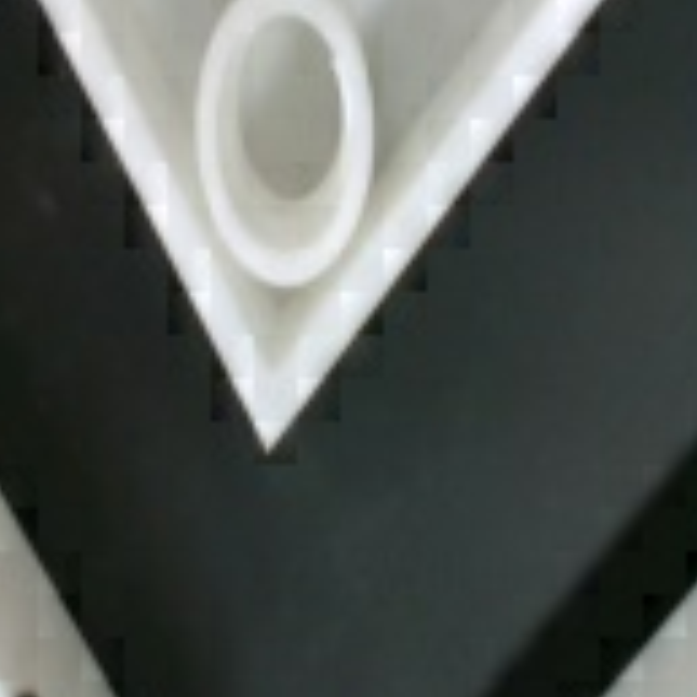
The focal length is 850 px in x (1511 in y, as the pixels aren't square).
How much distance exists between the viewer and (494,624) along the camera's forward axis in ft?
0.670

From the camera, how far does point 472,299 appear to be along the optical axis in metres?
0.190

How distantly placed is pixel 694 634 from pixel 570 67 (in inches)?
3.11

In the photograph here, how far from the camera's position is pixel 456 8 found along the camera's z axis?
0.580 ft

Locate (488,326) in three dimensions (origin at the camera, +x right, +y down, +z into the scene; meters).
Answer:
(0.032, -0.003, 0.191)

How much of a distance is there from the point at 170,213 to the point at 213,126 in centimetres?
1.2

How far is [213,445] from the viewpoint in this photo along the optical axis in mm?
193

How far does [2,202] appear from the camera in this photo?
18.2 centimetres

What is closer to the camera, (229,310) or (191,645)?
(229,310)

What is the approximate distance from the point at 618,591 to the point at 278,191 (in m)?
0.098

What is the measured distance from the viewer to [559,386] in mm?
194

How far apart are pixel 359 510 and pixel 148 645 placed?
5.3 centimetres

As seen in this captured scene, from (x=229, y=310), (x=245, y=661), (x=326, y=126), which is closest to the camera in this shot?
(x=229, y=310)

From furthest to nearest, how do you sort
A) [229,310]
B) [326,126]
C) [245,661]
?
[245,661] > [326,126] > [229,310]

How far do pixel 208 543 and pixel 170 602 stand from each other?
0.012m

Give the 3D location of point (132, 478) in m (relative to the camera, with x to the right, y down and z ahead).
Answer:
(-0.049, 0.017, 0.194)

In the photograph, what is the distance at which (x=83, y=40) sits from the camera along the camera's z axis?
0.476 ft

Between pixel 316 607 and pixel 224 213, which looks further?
pixel 316 607

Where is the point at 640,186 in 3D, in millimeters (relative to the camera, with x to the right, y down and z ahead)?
(64, -20, 187)

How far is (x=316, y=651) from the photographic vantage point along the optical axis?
0.204 m

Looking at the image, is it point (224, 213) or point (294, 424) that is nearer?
point (224, 213)

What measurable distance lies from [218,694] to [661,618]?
0.350ft

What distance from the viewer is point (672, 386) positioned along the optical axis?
19.5 centimetres
